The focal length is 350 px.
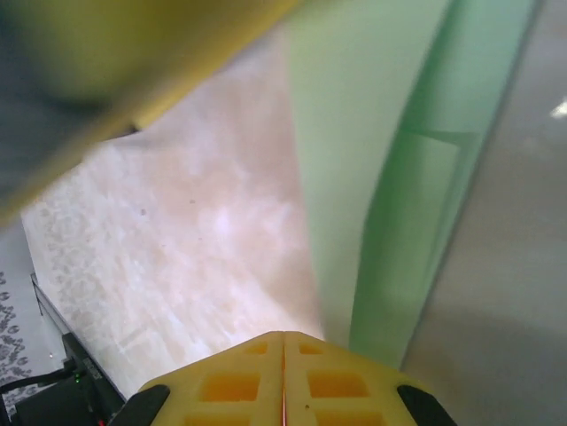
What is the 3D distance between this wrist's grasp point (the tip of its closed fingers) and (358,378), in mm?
29

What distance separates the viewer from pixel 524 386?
0.065 metres

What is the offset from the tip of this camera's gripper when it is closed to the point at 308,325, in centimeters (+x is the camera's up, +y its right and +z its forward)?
(0.3, 0.7, 1.1)

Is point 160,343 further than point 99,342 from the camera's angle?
No

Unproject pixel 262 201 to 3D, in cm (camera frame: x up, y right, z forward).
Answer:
(0.5, -0.6, 10.6)

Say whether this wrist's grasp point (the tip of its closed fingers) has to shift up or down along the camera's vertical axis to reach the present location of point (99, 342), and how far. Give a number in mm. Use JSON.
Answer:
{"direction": "down", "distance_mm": 74}

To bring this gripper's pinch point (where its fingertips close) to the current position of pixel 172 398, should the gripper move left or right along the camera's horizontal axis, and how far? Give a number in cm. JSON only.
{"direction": "left", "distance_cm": 2.0}

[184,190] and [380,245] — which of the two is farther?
[184,190]

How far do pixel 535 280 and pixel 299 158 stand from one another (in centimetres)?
5.7

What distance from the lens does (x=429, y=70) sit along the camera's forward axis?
0.212ft

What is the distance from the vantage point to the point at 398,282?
79mm

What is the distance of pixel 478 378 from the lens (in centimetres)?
7.1

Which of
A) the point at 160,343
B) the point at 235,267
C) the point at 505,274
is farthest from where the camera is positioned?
the point at 160,343

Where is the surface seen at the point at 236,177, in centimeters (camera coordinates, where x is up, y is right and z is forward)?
(1.3, -1.5, 11.3)

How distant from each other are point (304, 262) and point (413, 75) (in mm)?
55

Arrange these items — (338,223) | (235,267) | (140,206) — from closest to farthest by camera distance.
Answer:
1. (338,223)
2. (235,267)
3. (140,206)

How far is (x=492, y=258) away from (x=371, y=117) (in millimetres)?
37

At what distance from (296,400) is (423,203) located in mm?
45

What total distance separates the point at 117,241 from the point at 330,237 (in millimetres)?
164

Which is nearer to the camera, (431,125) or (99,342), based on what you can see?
(431,125)

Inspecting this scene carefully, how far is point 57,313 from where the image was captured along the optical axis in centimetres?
44.8

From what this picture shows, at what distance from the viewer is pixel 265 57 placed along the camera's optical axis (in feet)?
0.304

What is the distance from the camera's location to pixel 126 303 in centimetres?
22.3

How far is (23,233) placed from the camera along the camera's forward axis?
20.70 inches

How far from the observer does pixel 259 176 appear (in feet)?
0.344

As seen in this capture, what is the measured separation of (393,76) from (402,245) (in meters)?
0.035

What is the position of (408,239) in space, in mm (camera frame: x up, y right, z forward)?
(-5, 27, 75)
